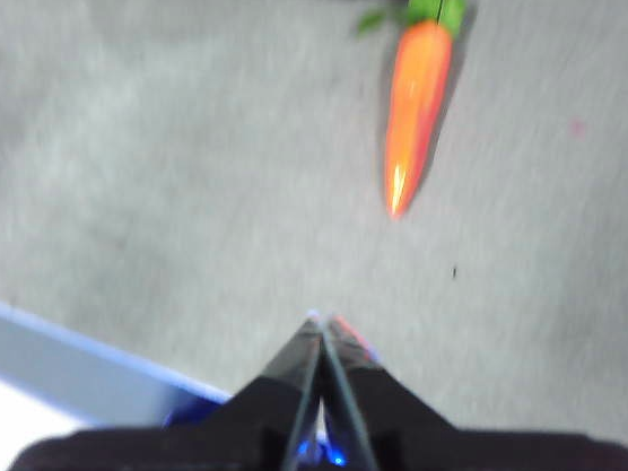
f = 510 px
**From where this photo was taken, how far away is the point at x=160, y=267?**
39.4 cm

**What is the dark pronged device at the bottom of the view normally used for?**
Gripping and picking up objects

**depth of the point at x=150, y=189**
41.8 cm

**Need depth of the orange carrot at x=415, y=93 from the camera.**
35.0 cm

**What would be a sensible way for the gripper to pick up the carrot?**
Close the fingers gently across the sides of its thicker part, since the smooth tapered tip could slip out.

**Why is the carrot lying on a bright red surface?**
The surface under the carrot is actually grey, not bright red.

